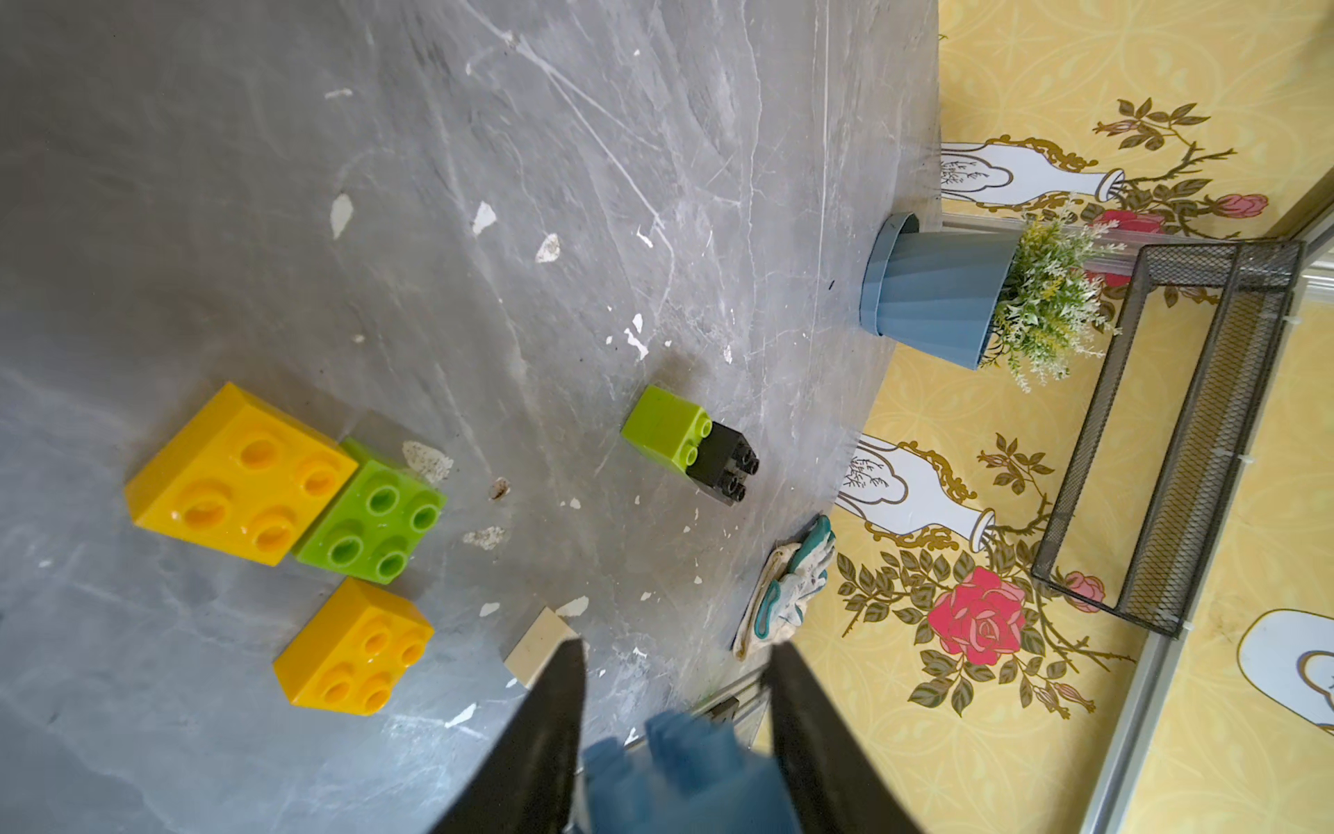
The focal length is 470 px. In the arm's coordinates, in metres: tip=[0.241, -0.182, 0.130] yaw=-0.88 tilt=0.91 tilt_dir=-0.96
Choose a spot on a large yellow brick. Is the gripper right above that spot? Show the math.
Large yellow brick: at (238, 477)
Where the gripper would land: (390, 446)
Error right in the image ≈ -0.038 m
Error up in the image ≈ 0.021 m, ignoring height (the point only appears below the landing spot because of the viewpoint)
Image right, in the arm's axes = (cos(yaw), sin(yaw)) = (cos(-0.88), sin(-0.88)) = (0.637, -0.771)
Image up, in the arm's axes = (-sin(yaw), cos(yaw)) = (0.771, 0.637)
Move = error right × image right + error up × image up = -0.038 × (0.637, -0.771) + 0.021 × (0.771, 0.637) = (-0.008, 0.043) m
New position = tip + move = (0.241, -0.182) + (-0.008, 0.043) = (0.233, -0.139) m
Length of the move = √((-0.008)² + 0.043²) = 0.044 m
Lined up (within 0.02 m)? 0.044 ≥ 0.02, so no
